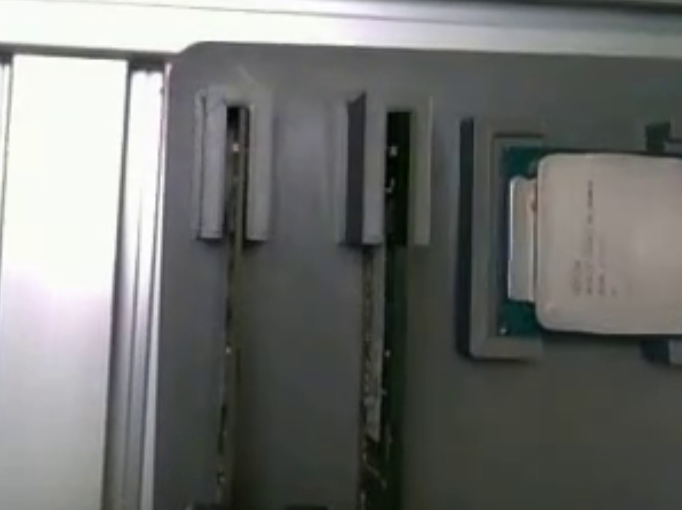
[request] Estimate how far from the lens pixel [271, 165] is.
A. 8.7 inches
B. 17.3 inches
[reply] A.
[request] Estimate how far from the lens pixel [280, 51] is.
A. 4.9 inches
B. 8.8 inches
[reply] B.
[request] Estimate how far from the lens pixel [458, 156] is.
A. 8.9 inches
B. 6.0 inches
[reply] A.
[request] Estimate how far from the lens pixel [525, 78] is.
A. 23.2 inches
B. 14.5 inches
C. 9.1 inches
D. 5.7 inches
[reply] C.
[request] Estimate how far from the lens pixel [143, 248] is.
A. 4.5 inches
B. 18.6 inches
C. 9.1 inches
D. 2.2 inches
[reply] C.
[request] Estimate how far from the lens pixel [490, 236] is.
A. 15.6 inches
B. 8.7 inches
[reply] B.
